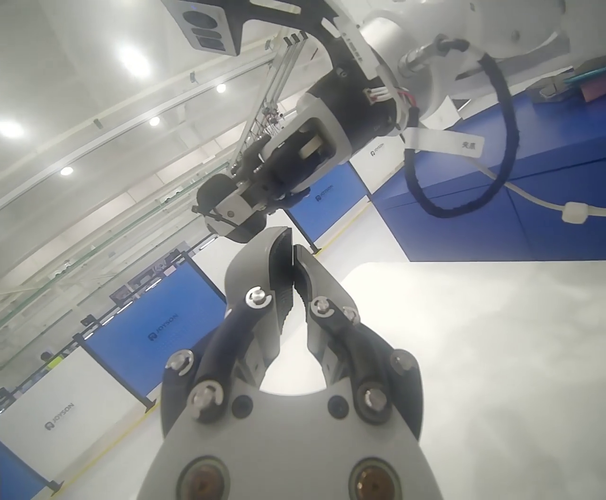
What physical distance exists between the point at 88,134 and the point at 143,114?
0.868 m

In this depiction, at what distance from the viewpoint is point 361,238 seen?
278.5 centimetres

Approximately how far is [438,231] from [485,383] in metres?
0.350

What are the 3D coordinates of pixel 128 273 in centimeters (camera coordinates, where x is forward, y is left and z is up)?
(557.3, 418.5, -60.9)

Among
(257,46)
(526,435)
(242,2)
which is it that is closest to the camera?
(242,2)

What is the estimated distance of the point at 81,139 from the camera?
10.616 feet

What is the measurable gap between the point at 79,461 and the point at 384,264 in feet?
13.512

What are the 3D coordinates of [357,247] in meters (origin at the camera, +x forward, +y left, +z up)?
(2.661, -0.736, 0.023)

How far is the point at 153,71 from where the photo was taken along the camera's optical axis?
338.1cm

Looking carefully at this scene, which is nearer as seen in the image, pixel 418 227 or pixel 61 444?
pixel 418 227

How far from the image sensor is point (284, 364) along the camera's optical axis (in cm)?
52.4

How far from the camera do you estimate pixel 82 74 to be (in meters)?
2.732

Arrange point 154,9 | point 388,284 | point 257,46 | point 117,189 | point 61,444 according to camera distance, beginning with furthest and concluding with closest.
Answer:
point 117,189 > point 257,46 > point 154,9 > point 61,444 > point 388,284

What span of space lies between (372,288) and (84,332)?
3.332 meters

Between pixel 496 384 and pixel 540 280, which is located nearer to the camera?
pixel 496 384

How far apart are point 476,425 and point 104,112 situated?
4.752 metres

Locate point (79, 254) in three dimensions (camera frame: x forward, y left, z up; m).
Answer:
(5.090, 5.081, -0.113)

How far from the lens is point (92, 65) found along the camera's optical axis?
107.16 inches

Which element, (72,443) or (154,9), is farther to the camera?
(154,9)

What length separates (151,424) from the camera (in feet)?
7.389

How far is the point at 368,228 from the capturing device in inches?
115.50

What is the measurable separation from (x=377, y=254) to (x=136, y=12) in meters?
4.134

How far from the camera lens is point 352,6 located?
3331 mm
